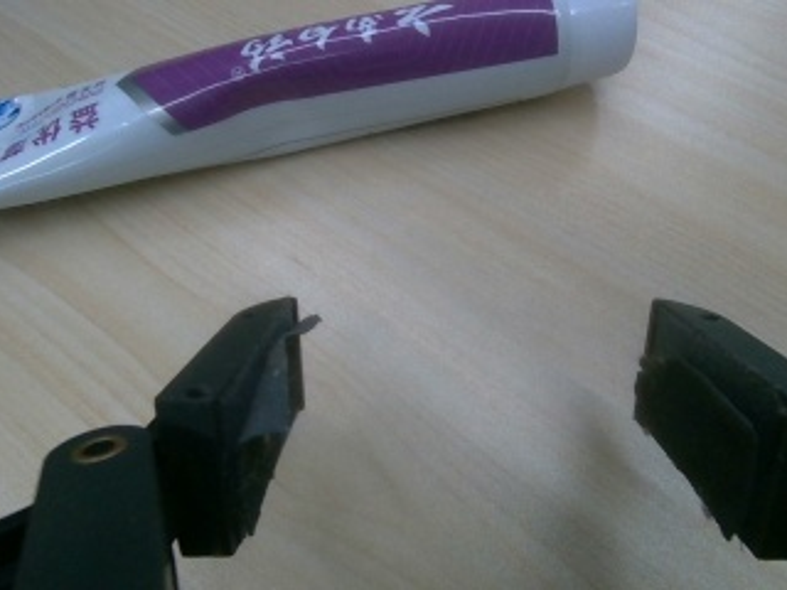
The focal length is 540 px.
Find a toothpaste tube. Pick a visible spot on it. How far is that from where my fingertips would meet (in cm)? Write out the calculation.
Where the fingertips would meet: pixel (464, 326), depth ≈ 11.2 cm
Toothpaste tube: pixel (323, 82), depth ≈ 13.6 cm
Forward = object depth − fingertip depth = 13.6 − 11.2 = 2.4 cm
Right of the fingertips ≈ -3.4 cm
Down from the fingertips ≈ -6.1 cm
Total distance = √(forward² + right² + down²) = √(2.4² + (-3.4)² + (-6.1)²) = 7.4 cm
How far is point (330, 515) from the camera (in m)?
0.116
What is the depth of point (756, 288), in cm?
13.8
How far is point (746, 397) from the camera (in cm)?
6.9
